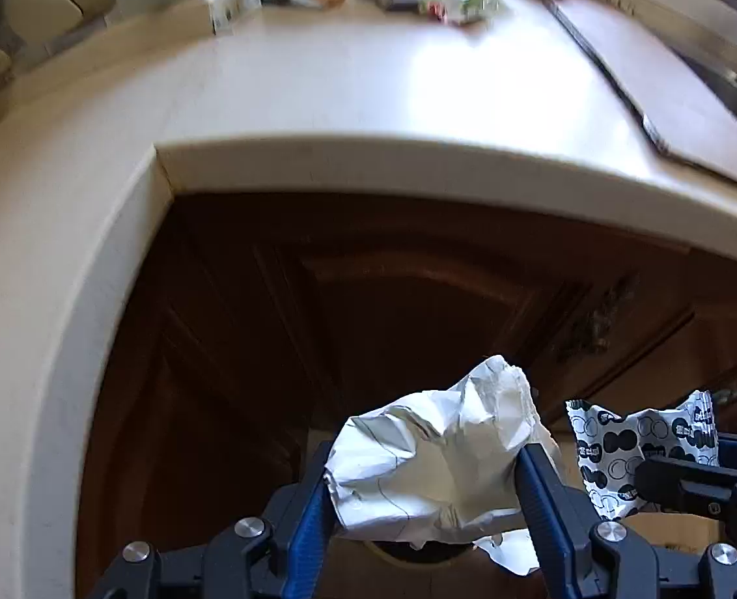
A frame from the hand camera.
crumpled white paper pixel:
column 434, row 452
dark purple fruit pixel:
Not in this picture.
camera range to the spot at column 437, row 501:
4.1 in.
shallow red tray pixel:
Not in this picture.
